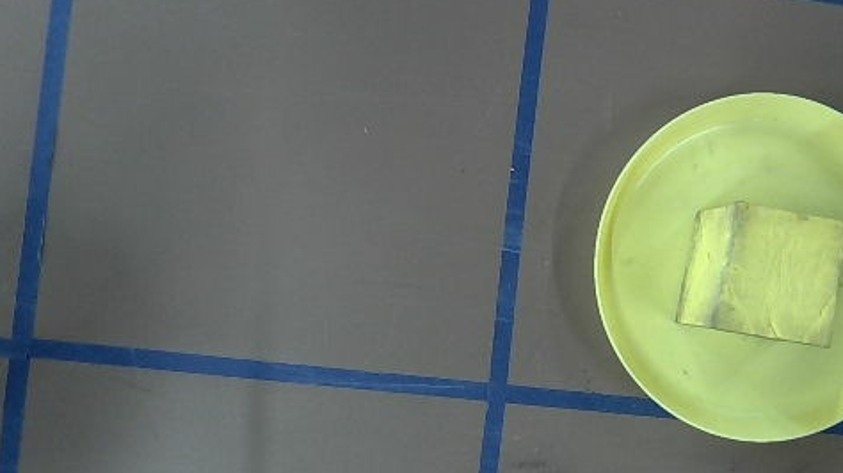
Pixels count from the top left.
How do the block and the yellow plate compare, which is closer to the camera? Looks like the block.
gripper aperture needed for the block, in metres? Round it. Roughly 0.07 m.
